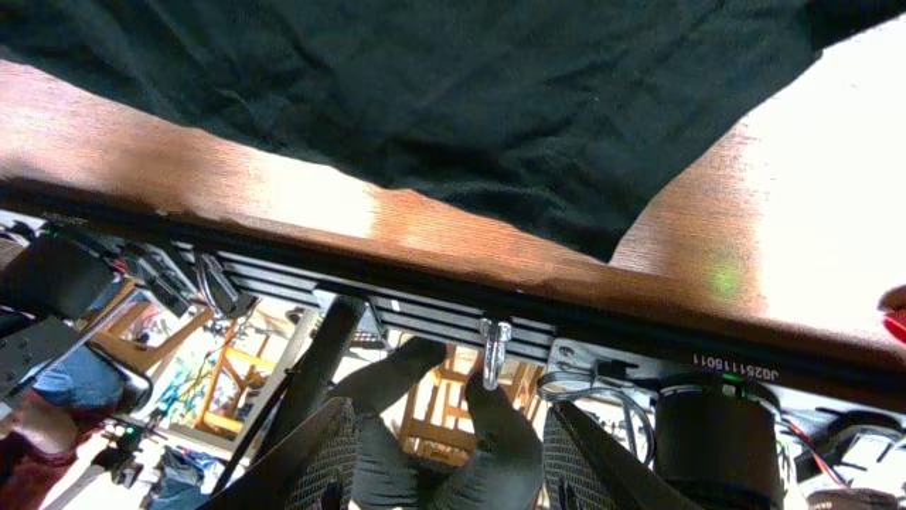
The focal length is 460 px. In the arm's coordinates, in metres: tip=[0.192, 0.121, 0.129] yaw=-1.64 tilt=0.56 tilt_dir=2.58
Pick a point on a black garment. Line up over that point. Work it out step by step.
Black garment: pixel (530, 108)
Spot straight below the gripper: (554, 70)
Gap right in the image ≈ -0.007 m
Gap up in the image ≈ -0.020 m
Image right, in the arm's axes = (cos(yaw), sin(yaw)) = (cos(-1.64), sin(-1.64)) = (-0.069, -0.998)
Image up, in the arm's axes = (-sin(yaw), cos(yaw)) = (0.998, -0.069)
Move = gap right × image right + gap up × image up = -0.007 × (-0.069, -0.998) + (-0.020) × (0.998, -0.069) = (-0.019, 0.008) m
Target = tip + move = (0.192, 0.121) + (-0.019, 0.008) = (0.173, 0.129) m
Distance to move = √((-0.019)² + 0.008²) = 0.021 m
Lined up already (within 0.02 m)? 0.021 ≥ 0.02, so no
